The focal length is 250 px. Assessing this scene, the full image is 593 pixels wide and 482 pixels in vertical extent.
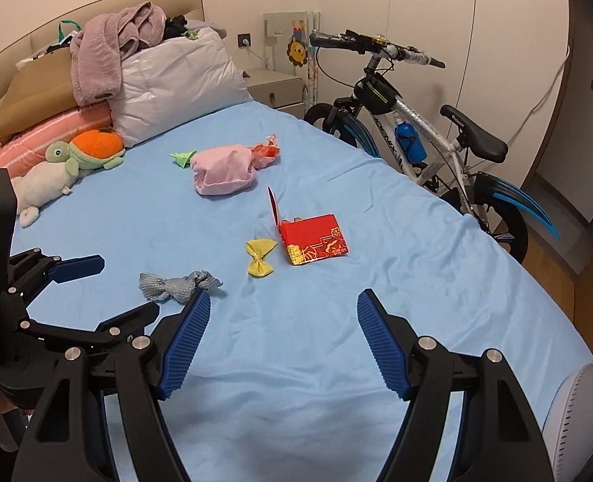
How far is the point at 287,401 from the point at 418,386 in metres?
0.22

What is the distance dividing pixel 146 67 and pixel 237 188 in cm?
52.9

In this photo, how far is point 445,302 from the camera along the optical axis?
1.064ft

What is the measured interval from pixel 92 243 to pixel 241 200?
1.024 feet

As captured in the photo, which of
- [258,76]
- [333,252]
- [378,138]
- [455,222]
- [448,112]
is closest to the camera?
[333,252]

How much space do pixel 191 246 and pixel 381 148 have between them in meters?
0.86

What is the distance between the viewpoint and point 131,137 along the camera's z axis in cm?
59.1

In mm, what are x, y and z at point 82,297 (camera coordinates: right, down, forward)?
(-345, 99, 295)

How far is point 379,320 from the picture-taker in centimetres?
10.4

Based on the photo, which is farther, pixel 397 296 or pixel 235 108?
pixel 235 108

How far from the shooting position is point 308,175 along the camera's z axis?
519mm

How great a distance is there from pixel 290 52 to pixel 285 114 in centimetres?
81.7

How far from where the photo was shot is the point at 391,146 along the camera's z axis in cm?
84.6

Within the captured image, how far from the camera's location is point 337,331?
0.984 ft

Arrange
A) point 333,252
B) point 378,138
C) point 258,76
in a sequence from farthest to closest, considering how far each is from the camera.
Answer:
point 258,76 → point 378,138 → point 333,252

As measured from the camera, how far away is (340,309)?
0.32 meters

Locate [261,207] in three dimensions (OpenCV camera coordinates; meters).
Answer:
(-0.063, -0.060, 0.450)

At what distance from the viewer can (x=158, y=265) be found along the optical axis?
35.5 cm

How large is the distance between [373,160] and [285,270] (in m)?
0.37

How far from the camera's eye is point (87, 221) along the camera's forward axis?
407 mm

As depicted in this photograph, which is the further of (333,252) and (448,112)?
(448,112)

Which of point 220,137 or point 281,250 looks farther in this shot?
point 220,137

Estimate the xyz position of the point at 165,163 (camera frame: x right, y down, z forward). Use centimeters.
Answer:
(-32.7, -19.3, 55.3)
